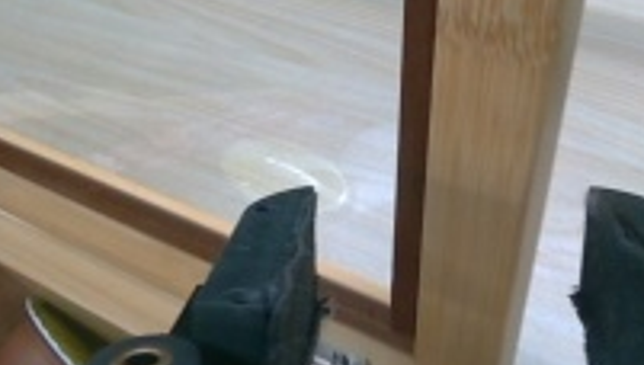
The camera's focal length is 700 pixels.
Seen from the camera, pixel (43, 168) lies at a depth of 19.6 centimetres.
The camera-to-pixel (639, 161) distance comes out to 25.9 centimetres.
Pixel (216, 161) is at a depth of 30.8 centimetres.
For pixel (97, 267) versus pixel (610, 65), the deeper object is pixel (610, 65).
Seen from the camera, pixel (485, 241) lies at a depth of 11.6 centimetres.
